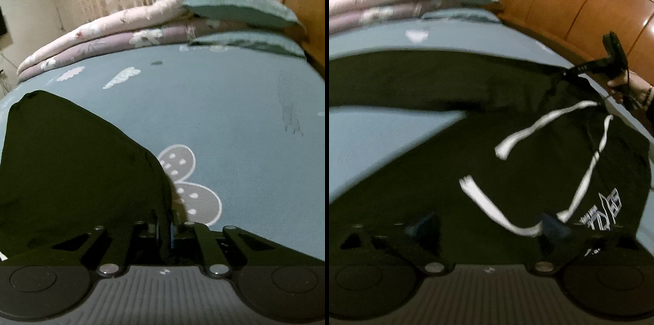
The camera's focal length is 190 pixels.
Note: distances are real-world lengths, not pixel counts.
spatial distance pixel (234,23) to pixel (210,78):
411 millimeters
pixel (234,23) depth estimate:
504 millimeters
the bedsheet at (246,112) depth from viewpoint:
245 millimeters
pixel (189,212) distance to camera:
163 millimeters
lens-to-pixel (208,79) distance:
339 millimeters
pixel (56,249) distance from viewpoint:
61 millimeters
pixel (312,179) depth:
152 millimeters
